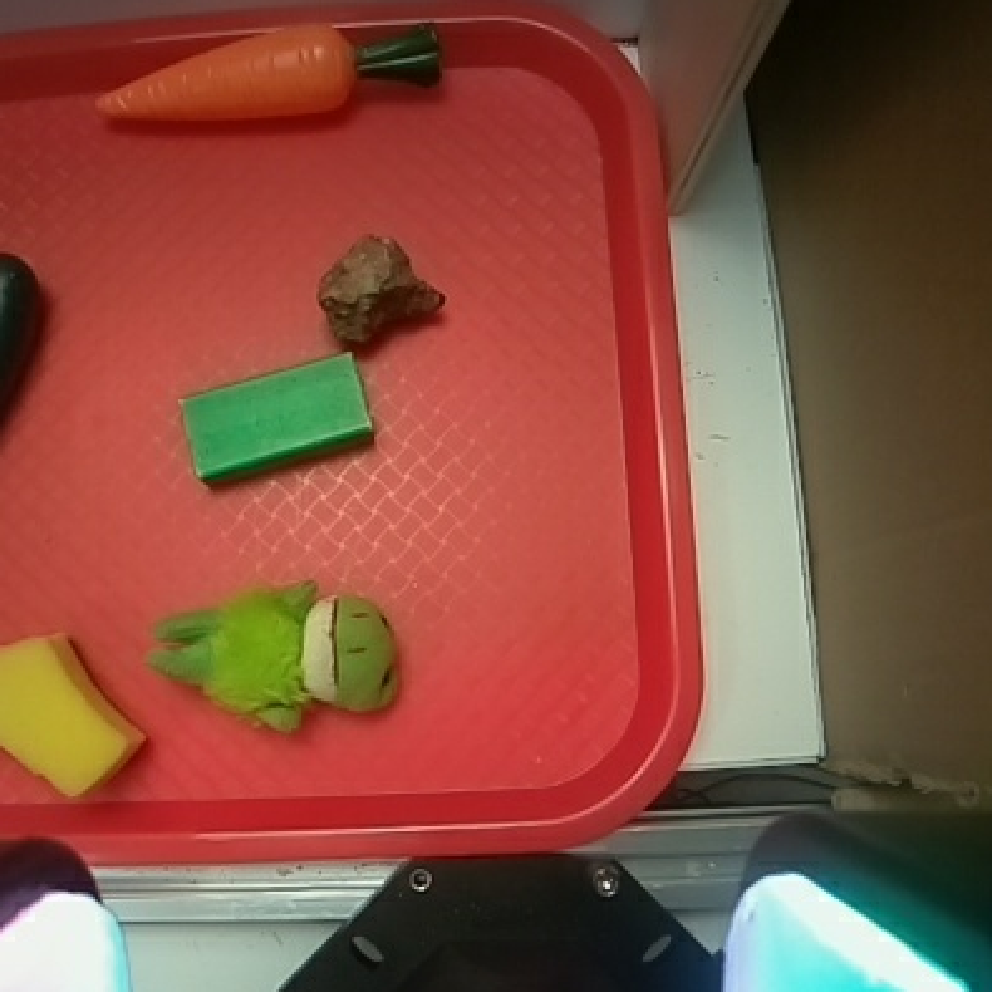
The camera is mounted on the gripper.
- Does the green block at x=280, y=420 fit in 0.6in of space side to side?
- No
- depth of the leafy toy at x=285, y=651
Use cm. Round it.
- Approx. 26cm
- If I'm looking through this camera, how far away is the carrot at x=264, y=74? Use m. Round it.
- Approx. 0.29m
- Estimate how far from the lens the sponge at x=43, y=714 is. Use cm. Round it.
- Approx. 27cm
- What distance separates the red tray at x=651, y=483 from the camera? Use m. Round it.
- Approx. 0.29m
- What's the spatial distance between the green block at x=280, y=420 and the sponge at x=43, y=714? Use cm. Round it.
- Approx. 12cm
